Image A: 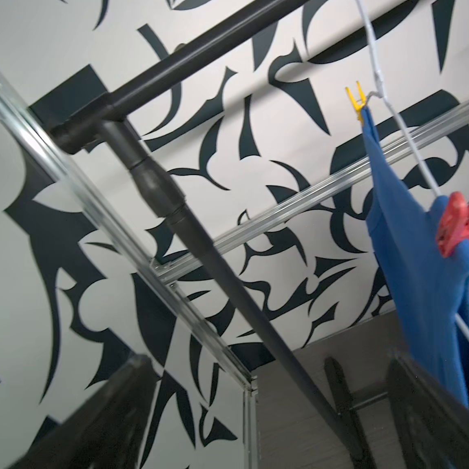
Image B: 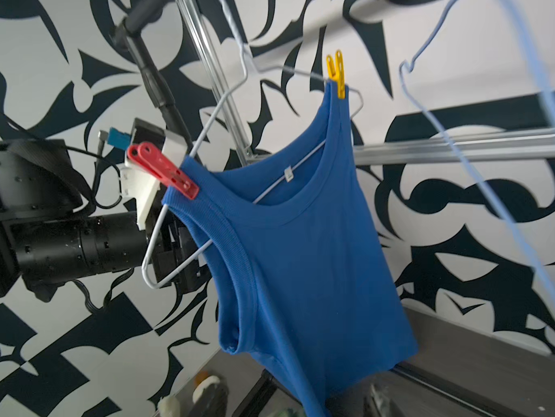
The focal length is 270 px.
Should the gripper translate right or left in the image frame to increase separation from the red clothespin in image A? left
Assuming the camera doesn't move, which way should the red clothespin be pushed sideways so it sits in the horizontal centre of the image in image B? right
